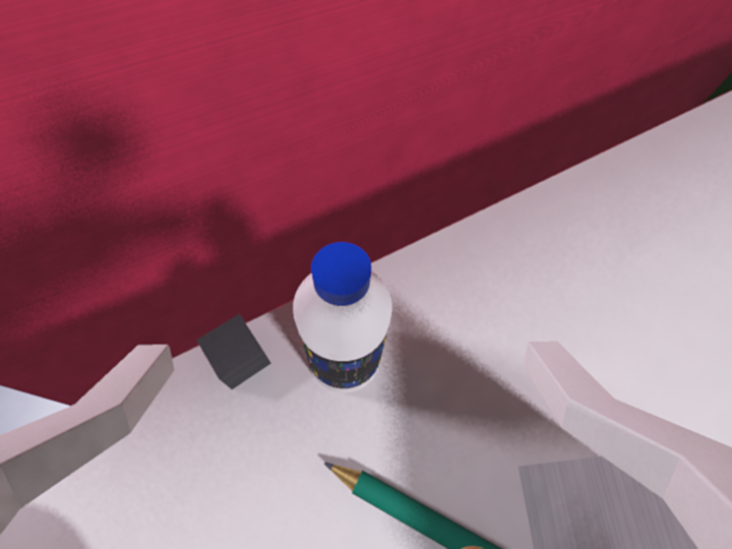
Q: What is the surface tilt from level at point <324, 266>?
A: 0°
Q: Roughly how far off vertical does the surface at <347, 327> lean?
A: 29°
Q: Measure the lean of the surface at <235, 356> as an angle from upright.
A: 90°
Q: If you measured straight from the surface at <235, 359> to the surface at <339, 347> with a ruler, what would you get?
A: 108 millimetres
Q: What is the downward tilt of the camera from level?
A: 62°
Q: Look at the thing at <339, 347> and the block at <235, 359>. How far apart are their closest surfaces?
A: 31 millimetres
